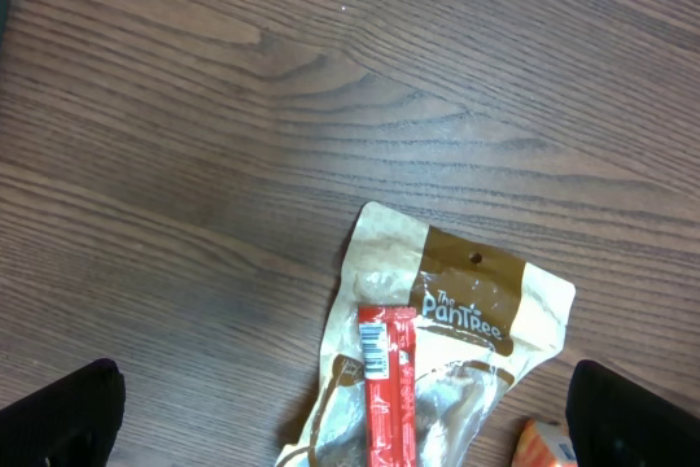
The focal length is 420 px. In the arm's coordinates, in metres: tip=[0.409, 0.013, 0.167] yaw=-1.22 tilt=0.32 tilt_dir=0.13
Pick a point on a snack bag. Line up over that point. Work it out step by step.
Snack bag: at (491, 304)
Spot straight below the gripper: (318, 250)
Error right in the picture ≈ 0.106 m
Error up in the picture ≈ -0.030 m
Picture right, in the arm's axes = (cos(yaw), sin(yaw)) = (cos(-1.22), sin(-1.22)) = (0.344, -0.939)
Picture up, in the arm's axes = (-sin(yaw), cos(yaw)) = (0.939, 0.344)
Move = error right · picture right + error up · picture up = 0.106 · (0.344, -0.939) + (-0.030) · (0.939, 0.344) = (0.008, -0.110) m
Goal = tip + move = (0.409, 0.013) + (0.008, -0.110) = (0.417, -0.097) m
Distance to move = √(0.008² + (-0.110)²) = 0.110 m
Already lined up (within 0.02 m)? 0.110 ≥ 0.02, so no
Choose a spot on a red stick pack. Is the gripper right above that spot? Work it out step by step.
Red stick pack: at (385, 322)
Spot straight below the gripper: (318, 250)
Error right in the picture ≈ 0.039 m
Error up in the picture ≈ -0.037 m
Picture right, in the arm's axes = (cos(yaw), sin(yaw)) = (cos(-1.22), sin(-1.22)) = (0.344, -0.939)
Picture up, in the arm's axes = (-sin(yaw), cos(yaw)) = (0.939, 0.344)
Move = error right · picture right + error up · picture up = 0.039 · (0.344, -0.939) + (-0.037) · (0.939, 0.344) = (-0.021, -0.049) m
Goal = tip + move = (0.409, 0.013) + (-0.021, -0.049) = (0.388, -0.036) m
Distance to move = √((-0.021)² + (-0.049)²) = 0.053 m
Lined up (within 0.02 m)? 0.053 ≥ 0.02, so no
